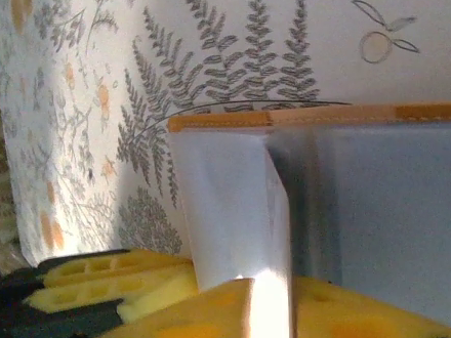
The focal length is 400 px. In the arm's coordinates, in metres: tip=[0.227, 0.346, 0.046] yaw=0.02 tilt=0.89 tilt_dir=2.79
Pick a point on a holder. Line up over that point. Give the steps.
Holder: pixel (378, 114)
Where the gripper would land: (336, 268)
Offset right in the picture ≈ 0.009 m
Offset up in the picture ≈ 0.042 m
Picture right, in the arm's axes = (cos(yaw), sin(yaw)) = (cos(0.02), sin(0.02)) = (1.000, 0.020)
Picture up, in the arm's axes = (-sin(yaw), cos(yaw)) = (-0.020, 1.000)
Move = offset right · picture right + offset up · picture up = 0.009 · (1.000, 0.020) + 0.042 · (-0.020, 1.000) = (0.008, 0.042) m
New position = tip + move = (0.227, 0.346) + (0.008, 0.042) = (0.235, 0.388) m
Distance to move = √(0.008² + 0.042²) = 0.043 m
Lined up already (within 0.02 m)? 0.043 ≥ 0.02, so no
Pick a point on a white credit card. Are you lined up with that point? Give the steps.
White credit card: pixel (230, 208)
Where the gripper would land: (336, 268)
Offset right in the picture ≈ -0.045 m
Offset up in the picture ≈ 0.007 m
Picture right, in the arm's axes = (cos(yaw), sin(yaw)) = (cos(0.02), sin(0.02)) = (1.000, 0.020)
Picture up, in the arm's axes = (-sin(yaw), cos(yaw)) = (-0.020, 1.000)
Move = offset right · picture right + offset up · picture up = -0.045 · (1.000, 0.020) + 0.007 · (-0.020, 1.000) = (-0.045, 0.006) m
New position = tip + move = (0.227, 0.346) + (-0.045, 0.006) = (0.182, 0.352) m
Distance to move = √((-0.045)² + 0.006²) = 0.045 m
Lined up (within 0.02 m)? 0.045 ≥ 0.02, so no
